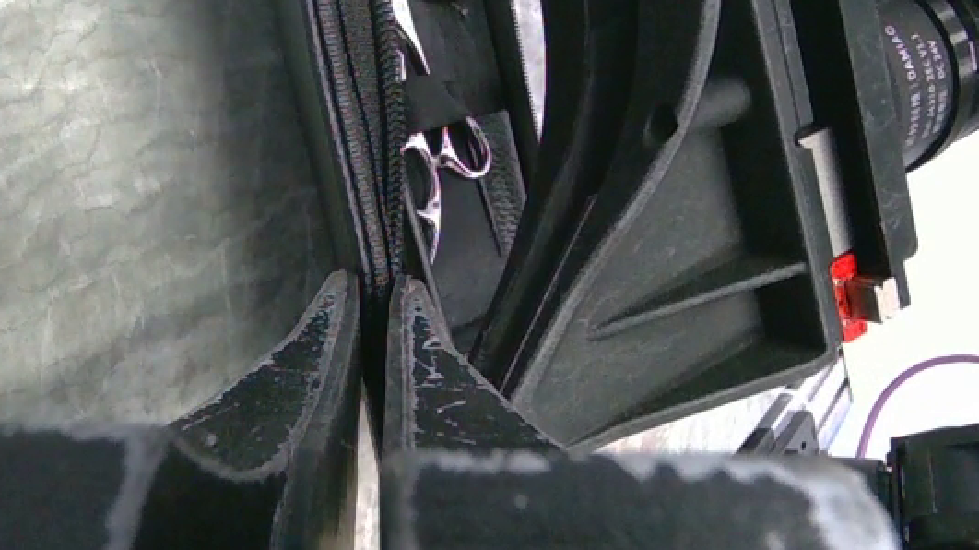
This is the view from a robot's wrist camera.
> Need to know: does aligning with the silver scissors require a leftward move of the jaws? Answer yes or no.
no
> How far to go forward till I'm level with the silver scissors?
104 millimetres
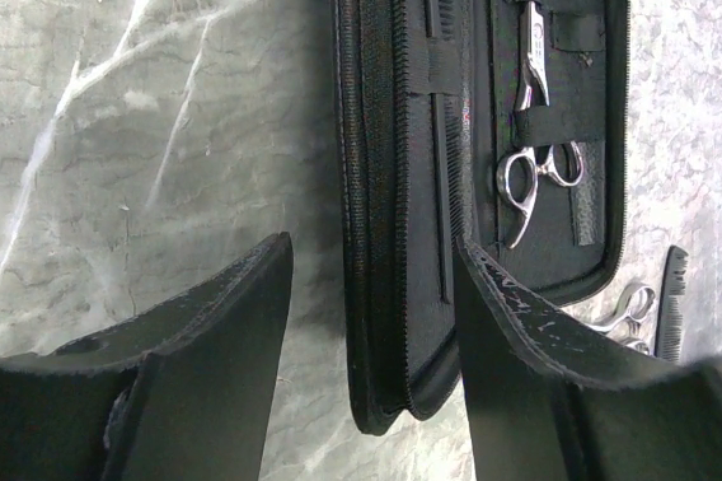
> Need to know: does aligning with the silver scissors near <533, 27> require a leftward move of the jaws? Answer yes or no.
no
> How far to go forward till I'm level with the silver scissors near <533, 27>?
130 millimetres
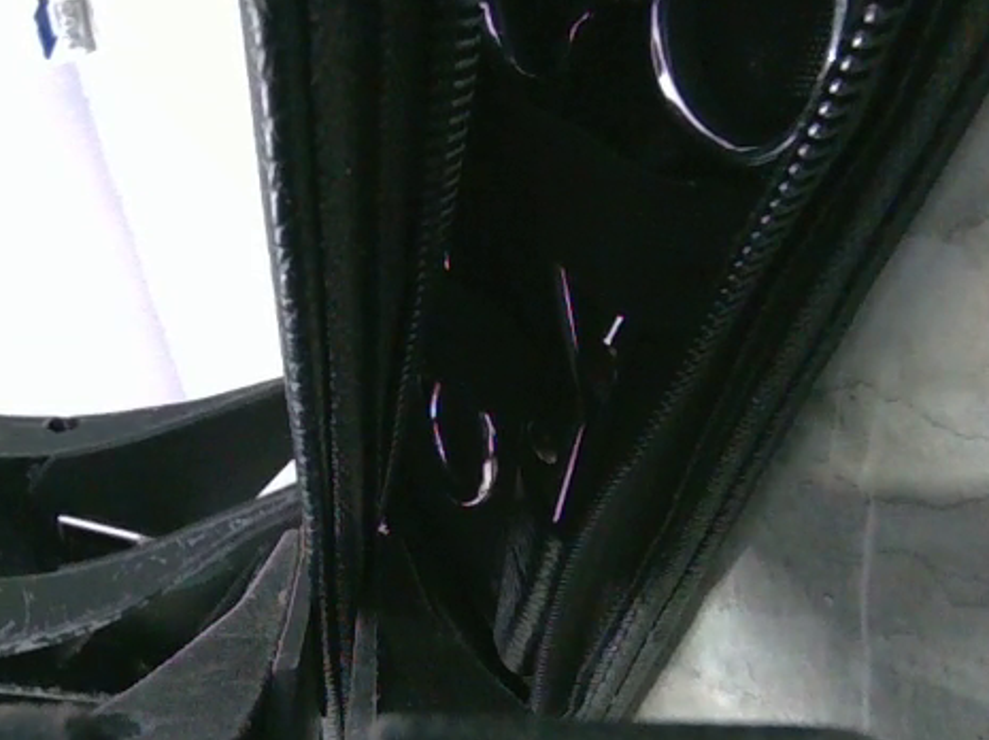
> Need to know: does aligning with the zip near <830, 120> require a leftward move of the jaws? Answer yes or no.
no
